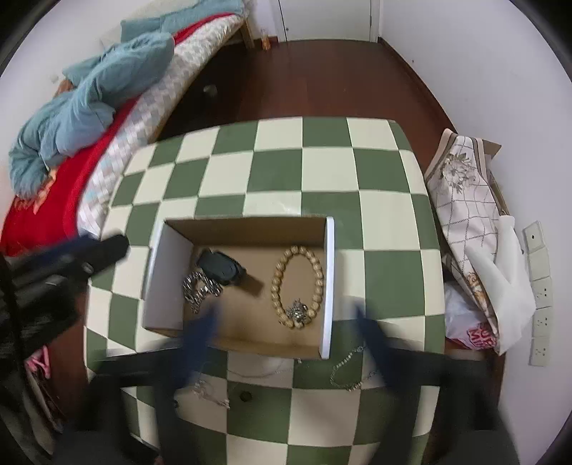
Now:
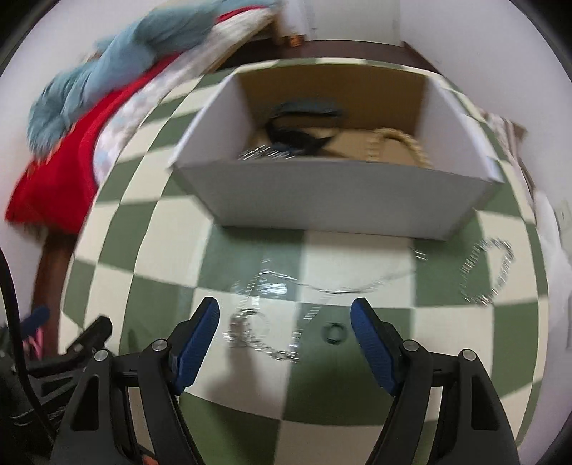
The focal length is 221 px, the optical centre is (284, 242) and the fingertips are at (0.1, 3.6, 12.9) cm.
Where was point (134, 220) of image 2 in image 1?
[126, 312]
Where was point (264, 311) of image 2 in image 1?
[210, 382]
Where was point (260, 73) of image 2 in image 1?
[186, 221]
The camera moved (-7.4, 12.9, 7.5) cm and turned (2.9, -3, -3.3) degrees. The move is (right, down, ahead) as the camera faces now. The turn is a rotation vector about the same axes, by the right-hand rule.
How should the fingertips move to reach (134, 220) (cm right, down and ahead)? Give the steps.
Match in image 1: (126, 312)
Lens distortion: too large to triangulate
Depth ≈ 19.2 cm
Right of the camera ≈ -15.8 cm
Down from the camera ≈ -2.4 cm
Offset = (right, down, depth) − fingertips = (-15.8, -2.4, 19.2) − (0.1, 3.6, 12.9) = (-15.9, -6.0, 6.3) cm
Is that point where the fingertips would close? no
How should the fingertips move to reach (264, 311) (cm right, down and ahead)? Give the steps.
Match in image 1: (210, 382)
Lens distortion: too large to triangulate
Depth ≈ 13.6 cm
Right of the camera ≈ -1.3 cm
Down from the camera ≈ 4.4 cm
Offset = (right, down, depth) − fingertips = (-1.3, 4.4, 13.6) − (0.1, 3.6, 12.9) = (-1.4, 0.8, 0.7) cm
Is that point where the fingertips would close? yes
